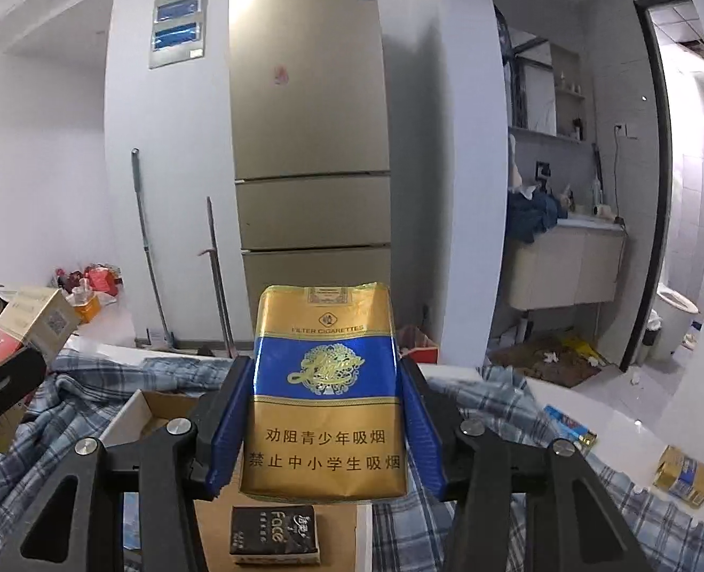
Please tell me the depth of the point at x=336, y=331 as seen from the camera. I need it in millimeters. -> around 113 millimeters
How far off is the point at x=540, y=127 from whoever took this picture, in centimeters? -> around 142.2 centimeters
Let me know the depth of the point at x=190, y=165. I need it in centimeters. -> around 142.2 centimeters
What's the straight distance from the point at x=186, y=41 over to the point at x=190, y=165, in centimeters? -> around 70.4 centimeters
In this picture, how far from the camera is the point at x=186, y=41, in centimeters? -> around 117.8 centimeters
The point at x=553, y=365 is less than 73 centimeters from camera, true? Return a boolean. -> false
